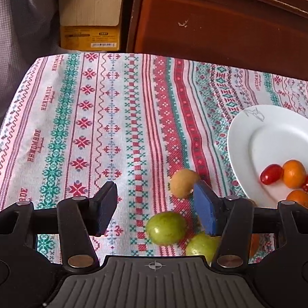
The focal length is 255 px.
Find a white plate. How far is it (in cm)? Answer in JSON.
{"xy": [285, 135], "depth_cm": 32.7}
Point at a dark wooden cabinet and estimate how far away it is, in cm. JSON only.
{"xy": [241, 26], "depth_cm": 36.1}
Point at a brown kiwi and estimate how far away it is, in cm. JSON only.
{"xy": [183, 182], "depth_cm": 22.9}
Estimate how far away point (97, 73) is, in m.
0.339
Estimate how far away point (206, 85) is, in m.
0.374
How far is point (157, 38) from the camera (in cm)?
37.4
